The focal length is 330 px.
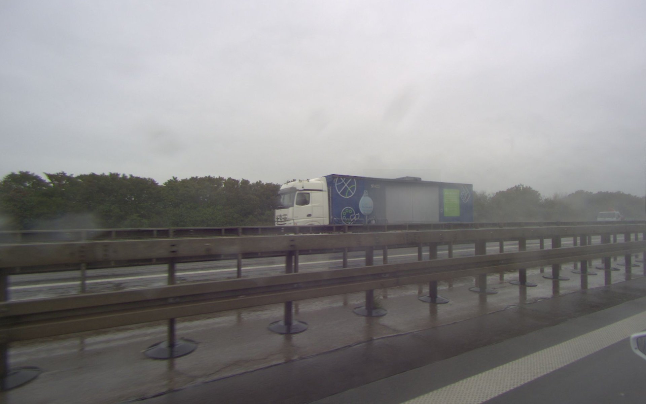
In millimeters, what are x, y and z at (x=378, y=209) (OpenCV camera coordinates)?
(3509, 335, 22079)

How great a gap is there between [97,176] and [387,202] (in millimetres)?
20220

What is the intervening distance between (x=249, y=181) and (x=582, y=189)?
63.7m

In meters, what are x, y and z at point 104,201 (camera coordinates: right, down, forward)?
(-15.12, -0.21, 22.68)

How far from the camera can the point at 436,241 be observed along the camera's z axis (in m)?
5.25

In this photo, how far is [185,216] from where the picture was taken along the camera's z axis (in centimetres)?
2573

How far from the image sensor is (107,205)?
22.9 metres

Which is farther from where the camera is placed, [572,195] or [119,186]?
[572,195]

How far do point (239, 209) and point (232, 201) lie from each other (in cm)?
95

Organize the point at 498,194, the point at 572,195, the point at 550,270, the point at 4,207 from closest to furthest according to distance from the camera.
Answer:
the point at 550,270 < the point at 4,207 < the point at 498,194 < the point at 572,195

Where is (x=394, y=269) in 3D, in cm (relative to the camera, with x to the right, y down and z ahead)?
(98, 88, 467)

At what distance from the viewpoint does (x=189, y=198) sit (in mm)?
26873

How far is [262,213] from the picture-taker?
28.4 m

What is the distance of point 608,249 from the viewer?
26.5 feet

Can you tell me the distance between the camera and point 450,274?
515 cm

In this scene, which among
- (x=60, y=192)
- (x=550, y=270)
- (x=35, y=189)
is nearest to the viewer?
(x=550, y=270)

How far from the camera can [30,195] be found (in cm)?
2129

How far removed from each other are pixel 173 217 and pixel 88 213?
525 cm

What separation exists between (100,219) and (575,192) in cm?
7367

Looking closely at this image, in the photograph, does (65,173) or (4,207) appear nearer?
(4,207)

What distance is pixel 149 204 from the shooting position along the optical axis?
78.9ft

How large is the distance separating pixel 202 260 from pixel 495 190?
182ft

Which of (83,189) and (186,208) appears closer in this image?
(83,189)
